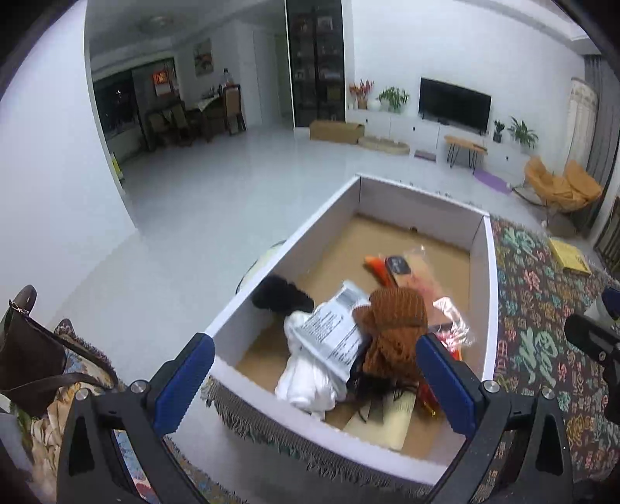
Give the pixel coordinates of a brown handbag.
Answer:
(26, 349)

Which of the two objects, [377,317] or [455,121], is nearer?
[377,317]

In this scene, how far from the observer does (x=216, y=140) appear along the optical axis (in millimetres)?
3269

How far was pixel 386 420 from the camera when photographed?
0.225 metres

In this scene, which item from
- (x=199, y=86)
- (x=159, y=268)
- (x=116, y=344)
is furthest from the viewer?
(x=199, y=86)

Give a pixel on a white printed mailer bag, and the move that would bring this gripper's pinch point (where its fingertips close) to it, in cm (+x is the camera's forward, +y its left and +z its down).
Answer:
[333,329], offset (12.7, -2.2, 3.5)

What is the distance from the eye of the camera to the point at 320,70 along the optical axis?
2407mm

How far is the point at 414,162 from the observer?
229.5cm

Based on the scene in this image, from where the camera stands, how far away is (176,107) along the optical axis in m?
2.990

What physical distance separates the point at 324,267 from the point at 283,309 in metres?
0.150

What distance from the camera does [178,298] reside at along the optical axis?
1.128 metres

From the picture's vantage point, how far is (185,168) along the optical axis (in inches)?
98.68

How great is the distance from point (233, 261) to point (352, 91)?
2733 mm

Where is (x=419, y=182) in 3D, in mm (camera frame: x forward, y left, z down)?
(1955, -974, -771)

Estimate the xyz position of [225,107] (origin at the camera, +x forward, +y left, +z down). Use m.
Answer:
(3.043, 1.423, -2.574)

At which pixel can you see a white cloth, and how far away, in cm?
(306, 380), 22.8 cm

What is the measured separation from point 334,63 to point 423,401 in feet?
11.346

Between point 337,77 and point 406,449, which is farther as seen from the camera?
point 337,77

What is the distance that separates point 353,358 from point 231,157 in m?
2.928

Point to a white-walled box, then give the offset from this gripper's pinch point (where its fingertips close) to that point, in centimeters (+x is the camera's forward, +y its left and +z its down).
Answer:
[310,232], offset (24.0, 0.5, -8.7)

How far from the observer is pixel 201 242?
1.441 metres
